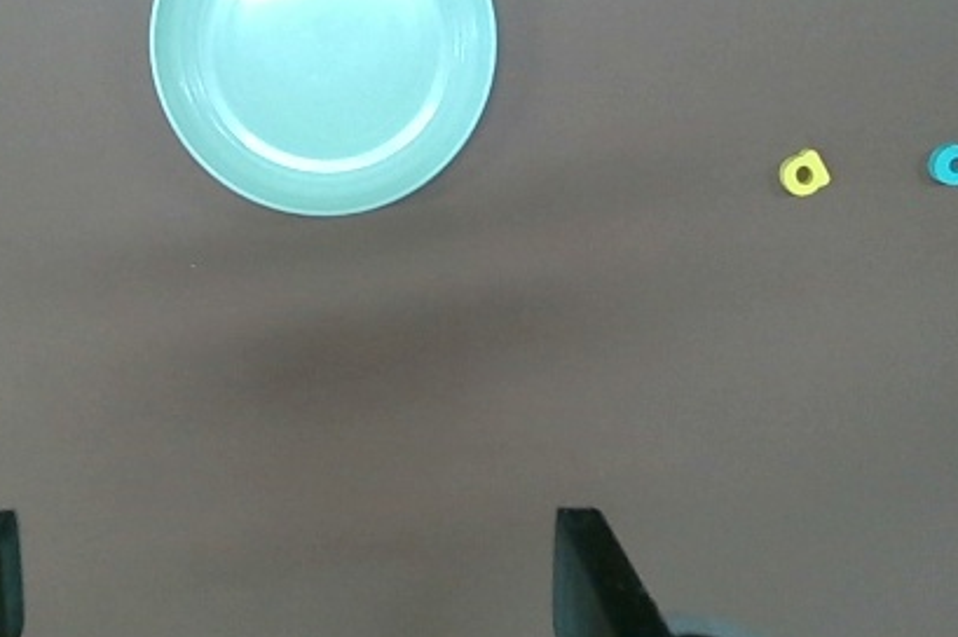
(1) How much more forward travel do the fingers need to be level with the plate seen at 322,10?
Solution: About 0.379m
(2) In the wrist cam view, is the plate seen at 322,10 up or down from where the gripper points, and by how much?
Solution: Up: 0.132m
